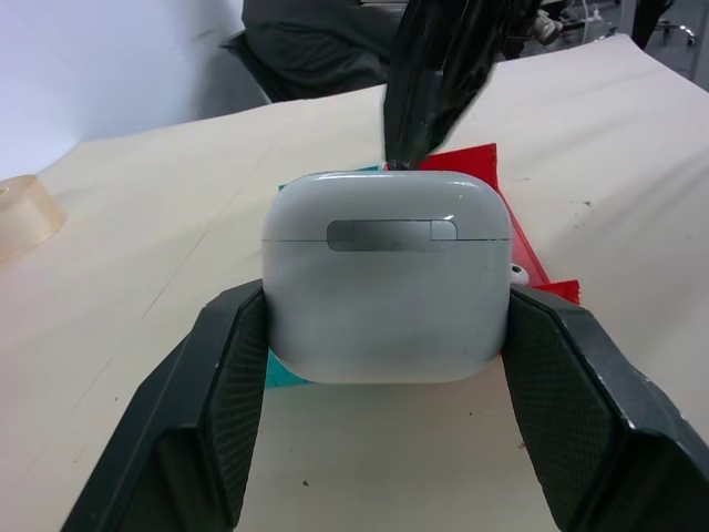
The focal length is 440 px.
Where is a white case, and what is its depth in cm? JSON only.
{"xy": [388, 263], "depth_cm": 8.6}
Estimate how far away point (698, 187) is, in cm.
26.3
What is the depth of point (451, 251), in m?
0.09
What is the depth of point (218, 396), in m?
0.06
